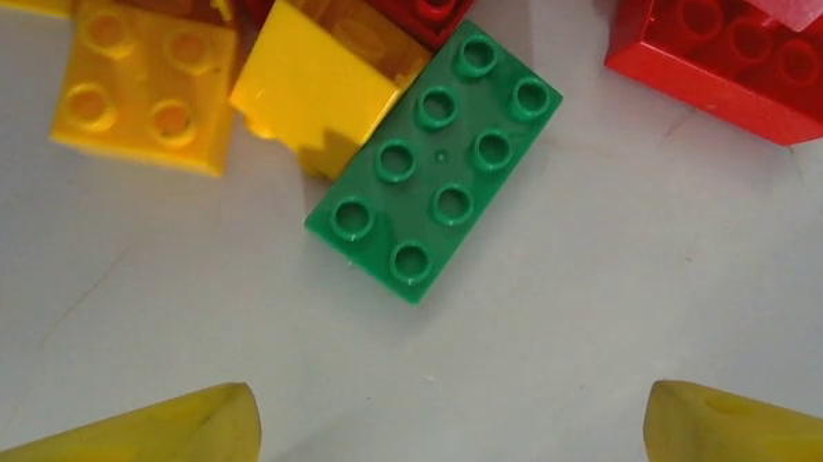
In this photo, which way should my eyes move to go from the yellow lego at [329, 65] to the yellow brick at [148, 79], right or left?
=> Left
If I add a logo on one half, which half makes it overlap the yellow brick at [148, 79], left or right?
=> Left
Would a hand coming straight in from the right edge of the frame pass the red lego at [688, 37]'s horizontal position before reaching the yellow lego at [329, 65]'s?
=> Yes
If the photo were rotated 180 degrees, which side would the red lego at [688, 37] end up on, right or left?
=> Left
